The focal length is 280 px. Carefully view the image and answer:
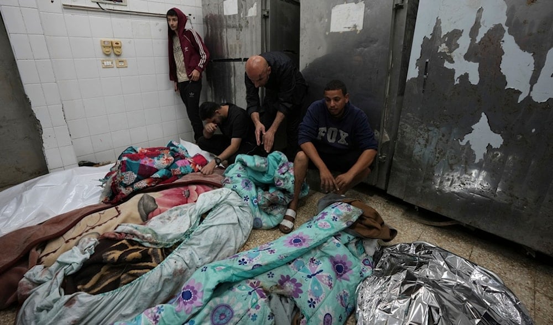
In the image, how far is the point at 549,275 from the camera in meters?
1.49

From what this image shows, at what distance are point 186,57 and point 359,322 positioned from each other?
8.86 ft

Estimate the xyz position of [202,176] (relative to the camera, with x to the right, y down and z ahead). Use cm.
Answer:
(-56, 10, 213)

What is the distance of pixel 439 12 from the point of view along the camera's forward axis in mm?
1535

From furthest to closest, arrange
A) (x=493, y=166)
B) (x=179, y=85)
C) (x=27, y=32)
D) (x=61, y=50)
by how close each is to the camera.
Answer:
(x=179, y=85) → (x=61, y=50) → (x=27, y=32) → (x=493, y=166)

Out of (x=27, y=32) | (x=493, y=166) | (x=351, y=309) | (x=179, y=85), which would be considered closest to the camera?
(x=351, y=309)

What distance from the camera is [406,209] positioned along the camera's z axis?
208 centimetres

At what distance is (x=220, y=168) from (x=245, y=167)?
37 centimetres

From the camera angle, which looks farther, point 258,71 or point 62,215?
point 258,71

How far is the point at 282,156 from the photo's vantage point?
2.04 meters

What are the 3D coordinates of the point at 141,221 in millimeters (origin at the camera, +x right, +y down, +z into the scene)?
(-805, 355, 1686)

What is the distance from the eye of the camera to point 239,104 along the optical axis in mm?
2934

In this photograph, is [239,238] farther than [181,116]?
No

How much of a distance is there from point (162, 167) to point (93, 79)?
4.18 feet

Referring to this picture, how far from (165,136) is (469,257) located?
2966 mm

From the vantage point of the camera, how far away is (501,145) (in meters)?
1.49

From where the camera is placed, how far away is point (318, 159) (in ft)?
6.24

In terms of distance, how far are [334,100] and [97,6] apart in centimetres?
228

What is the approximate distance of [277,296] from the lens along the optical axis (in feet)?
3.89

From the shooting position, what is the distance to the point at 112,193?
77.2 inches

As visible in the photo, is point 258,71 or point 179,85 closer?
point 258,71

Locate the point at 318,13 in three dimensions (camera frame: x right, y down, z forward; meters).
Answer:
(0.31, -1.10, 2.08)

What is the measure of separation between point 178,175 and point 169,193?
0.91 feet
